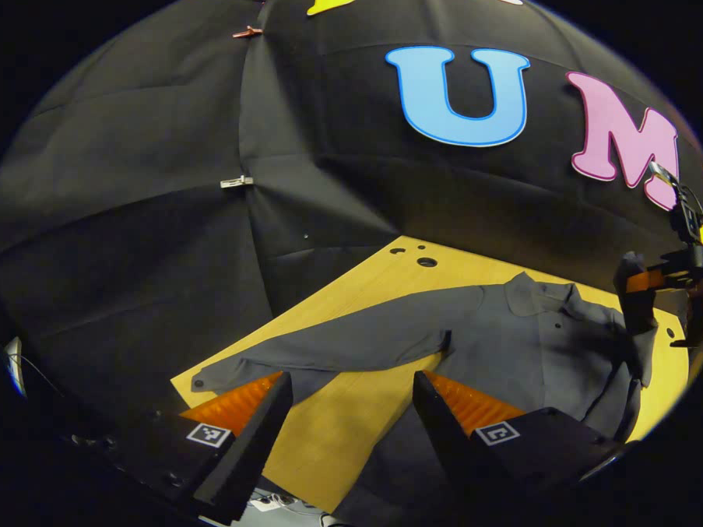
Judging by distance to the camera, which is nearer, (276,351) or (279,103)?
(276,351)

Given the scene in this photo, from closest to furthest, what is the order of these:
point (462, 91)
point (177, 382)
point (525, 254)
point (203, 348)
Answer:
point (177, 382), point (462, 91), point (525, 254), point (203, 348)

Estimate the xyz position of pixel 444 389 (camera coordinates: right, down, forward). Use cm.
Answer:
(5.3, 8.2, 11.8)

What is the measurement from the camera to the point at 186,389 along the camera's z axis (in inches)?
10.28

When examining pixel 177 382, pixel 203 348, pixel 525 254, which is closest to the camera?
pixel 177 382

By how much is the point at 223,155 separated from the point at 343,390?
28.96 inches

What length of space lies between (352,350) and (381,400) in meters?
0.107

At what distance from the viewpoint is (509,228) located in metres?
0.539

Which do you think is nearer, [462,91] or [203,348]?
[462,91]

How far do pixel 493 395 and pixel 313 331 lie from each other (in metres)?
0.304

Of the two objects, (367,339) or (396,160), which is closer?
(367,339)

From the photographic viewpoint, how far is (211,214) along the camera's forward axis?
62.7cm

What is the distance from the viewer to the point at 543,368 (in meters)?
0.263

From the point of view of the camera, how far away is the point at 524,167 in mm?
414

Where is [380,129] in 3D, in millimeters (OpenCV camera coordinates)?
(75, -396, 560)

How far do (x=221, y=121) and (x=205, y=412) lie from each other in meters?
0.805

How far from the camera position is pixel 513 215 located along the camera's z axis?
0.509 meters

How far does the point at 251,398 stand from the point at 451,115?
0.622 meters

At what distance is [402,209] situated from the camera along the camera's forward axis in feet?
2.318

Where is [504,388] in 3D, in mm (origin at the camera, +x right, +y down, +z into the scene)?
(209, 192, 252)

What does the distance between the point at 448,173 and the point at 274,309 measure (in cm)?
73.3

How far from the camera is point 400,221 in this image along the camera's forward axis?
2.427 feet

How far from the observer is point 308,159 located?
0.726m
